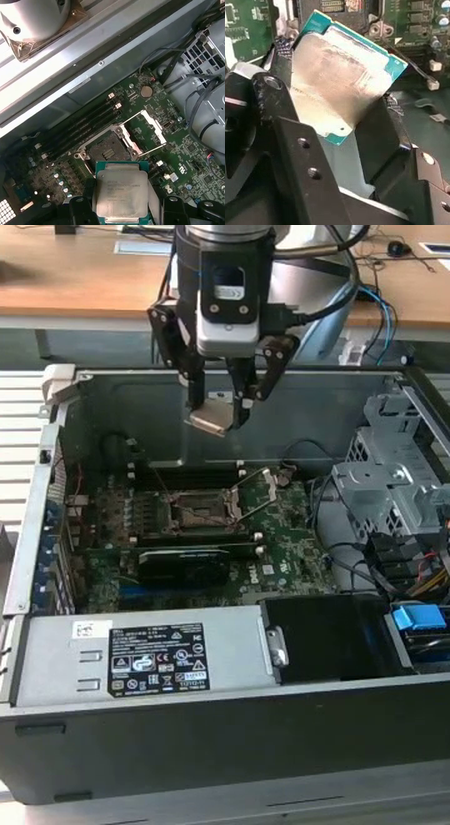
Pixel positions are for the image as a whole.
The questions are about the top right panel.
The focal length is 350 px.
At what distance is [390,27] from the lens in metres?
0.307

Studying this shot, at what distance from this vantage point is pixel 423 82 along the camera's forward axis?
336 mm

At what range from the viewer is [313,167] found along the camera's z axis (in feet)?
0.264

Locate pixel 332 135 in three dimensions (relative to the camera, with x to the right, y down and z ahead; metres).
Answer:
(-0.003, 0.011, 0.162)

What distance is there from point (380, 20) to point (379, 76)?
166 mm

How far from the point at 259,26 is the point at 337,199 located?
253 millimetres

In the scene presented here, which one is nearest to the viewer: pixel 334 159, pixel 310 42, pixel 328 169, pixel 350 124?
pixel 328 169

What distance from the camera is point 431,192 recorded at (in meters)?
0.100

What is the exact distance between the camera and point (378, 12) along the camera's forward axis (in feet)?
0.976

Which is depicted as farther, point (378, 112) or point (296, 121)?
point (378, 112)

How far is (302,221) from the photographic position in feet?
0.214

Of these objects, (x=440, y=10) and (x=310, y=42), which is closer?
(x=310, y=42)

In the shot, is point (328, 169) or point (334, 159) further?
point (334, 159)

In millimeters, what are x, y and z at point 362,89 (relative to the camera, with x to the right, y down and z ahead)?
(10, -10, 148)

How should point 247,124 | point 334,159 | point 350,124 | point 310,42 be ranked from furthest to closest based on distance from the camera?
point 334,159 > point 350,124 > point 310,42 > point 247,124

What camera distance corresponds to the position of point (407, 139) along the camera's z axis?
0.431 feet

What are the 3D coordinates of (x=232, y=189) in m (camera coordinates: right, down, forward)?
(-0.030, 0.022, 0.098)

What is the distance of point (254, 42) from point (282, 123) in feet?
0.776

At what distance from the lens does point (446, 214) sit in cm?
9.3

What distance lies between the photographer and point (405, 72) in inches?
13.19

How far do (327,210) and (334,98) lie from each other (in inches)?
3.29

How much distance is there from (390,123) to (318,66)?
0.036 metres
